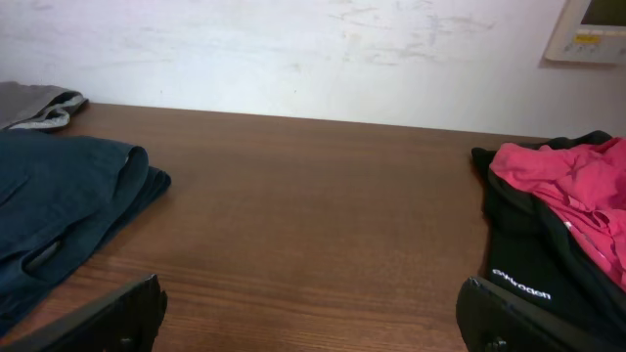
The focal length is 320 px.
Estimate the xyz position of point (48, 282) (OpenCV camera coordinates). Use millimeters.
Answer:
(-225, 92, 270)

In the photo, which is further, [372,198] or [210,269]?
[372,198]

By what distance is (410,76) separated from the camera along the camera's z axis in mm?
562

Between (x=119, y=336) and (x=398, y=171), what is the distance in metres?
0.439

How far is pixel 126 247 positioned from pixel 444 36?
54.8 cm

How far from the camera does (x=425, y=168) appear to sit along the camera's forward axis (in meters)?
0.483

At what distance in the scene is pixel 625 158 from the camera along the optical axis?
1.274ft

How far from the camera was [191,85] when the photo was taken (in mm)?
606

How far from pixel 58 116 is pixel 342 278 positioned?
547 mm

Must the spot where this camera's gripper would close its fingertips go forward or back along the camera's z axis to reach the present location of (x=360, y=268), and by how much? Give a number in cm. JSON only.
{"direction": "forward", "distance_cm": 22.0}

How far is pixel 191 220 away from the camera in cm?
36.4

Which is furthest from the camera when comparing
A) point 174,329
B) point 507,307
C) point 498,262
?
point 498,262

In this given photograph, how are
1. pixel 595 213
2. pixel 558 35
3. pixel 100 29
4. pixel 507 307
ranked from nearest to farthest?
pixel 507 307, pixel 595 213, pixel 558 35, pixel 100 29

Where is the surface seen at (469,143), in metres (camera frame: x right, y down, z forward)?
(0.284, -0.057, 0.565)

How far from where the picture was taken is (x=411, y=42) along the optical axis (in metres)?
0.531

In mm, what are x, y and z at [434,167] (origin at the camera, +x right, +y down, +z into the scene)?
(191, -11, 487)

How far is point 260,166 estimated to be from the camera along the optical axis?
469 millimetres

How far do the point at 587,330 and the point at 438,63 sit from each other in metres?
0.428

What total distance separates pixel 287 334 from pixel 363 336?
0.062m

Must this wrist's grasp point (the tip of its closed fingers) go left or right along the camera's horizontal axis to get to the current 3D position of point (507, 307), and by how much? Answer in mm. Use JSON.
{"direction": "right", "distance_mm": 46}

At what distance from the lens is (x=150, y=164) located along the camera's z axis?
1.512 feet

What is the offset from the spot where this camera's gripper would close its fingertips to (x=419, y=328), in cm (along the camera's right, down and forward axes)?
(9.1, 9.3, 16.9)

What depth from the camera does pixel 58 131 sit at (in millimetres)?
534

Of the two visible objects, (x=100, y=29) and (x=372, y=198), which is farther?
(x=100, y=29)

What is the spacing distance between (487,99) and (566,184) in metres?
0.246

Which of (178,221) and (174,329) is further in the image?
(178,221)

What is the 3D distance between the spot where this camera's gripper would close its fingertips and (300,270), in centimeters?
22.4
